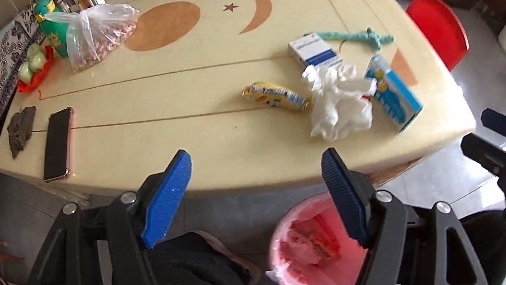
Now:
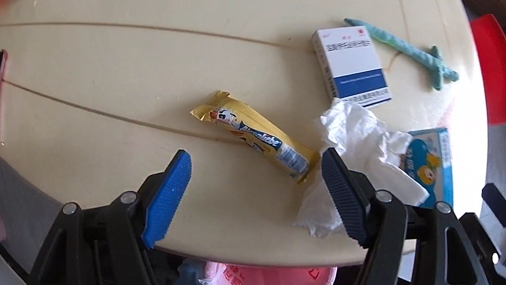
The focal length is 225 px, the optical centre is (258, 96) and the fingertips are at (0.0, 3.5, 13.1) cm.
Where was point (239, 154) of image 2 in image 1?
[268, 112]
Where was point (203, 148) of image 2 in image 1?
[247, 116]
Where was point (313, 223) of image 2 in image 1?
[321, 125]
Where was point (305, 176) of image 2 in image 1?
[305, 104]
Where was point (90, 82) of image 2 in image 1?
[161, 105]
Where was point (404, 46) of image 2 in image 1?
[345, 35]
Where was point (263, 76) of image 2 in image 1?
[268, 74]
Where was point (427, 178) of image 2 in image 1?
[381, 86]
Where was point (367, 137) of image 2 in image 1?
[335, 79]
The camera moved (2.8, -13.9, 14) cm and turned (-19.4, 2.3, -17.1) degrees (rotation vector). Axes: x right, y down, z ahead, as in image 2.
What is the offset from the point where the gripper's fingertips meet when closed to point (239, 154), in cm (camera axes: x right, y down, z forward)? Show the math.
In image 1: (268, 112)
Lens distortion: small
Corrected for the turn = (268, 112) rotated by (19.4, -2.3, 17.1) degrees = (266, 36)
Disparity in y = 36 - 154 = -118 px
Pixels from centre = 36 - 96 = -60 px
Depth = (focal length · move down - pixels from centre · move ahead) / disparity = (225 · (-13.9) - (-60) · 14) / (-118) = (-3127.5 - (-840)) / (-118) = -2287.5 / (-118) = 19.4 cm
Right of the camera = (x - centre x) · depth / focal length = (239 - 258) · 19.4 / 225 = -1.6 cm
Down from the camera = (y - centre y) · depth / focal length = (154 - 96) · 19.4 / 225 = 5.0 cm
From the fingertips = (right, down, depth) - fingertips = (-1.6, 5.0, 19.4) - (0.0, 3.5, 13.1) = (-1.6, 1.5, 6.3) cm
Between the fingers? no
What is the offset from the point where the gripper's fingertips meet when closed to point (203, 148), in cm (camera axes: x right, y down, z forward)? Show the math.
In image 1: (247, 116)
Lens distortion: small
Corrected for the turn = (247, 116) rotated by (19.4, -2.3, 17.1) degrees = (244, 34)
Disparity in y = 34 - 148 = -114 px
Pixels from centre = 34 - 96 = -62 px
Depth = (focal length · move down - pixels from centre · move ahead) / disparity = (225 · (-13.9) - (-62) · 14) / (-114) = (-3127.5 - (-868)) / (-114) = -2259.5 / (-114) = 19.8 cm
Right of the camera ≈ -5.0 cm
Down from the camera ≈ 4.7 cm
From the fingertips = (right, down, depth) - fingertips = (-5.0, 4.7, 19.8) - (0.0, 3.5, 13.1) = (-5.0, 1.2, 6.7) cm
Between the fingers? no
